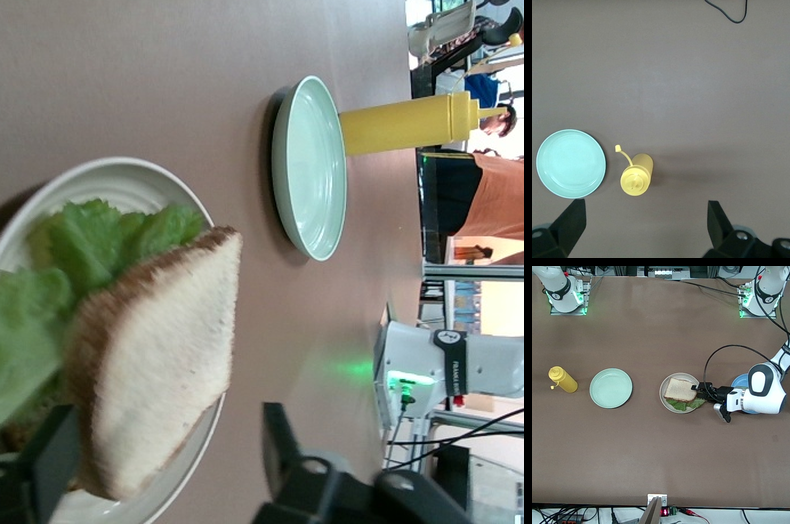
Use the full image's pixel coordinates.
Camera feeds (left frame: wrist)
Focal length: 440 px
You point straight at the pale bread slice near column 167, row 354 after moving 4 millimetres to the left and 13 millimetres up.
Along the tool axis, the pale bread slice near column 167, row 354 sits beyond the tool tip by 40 millimetres.
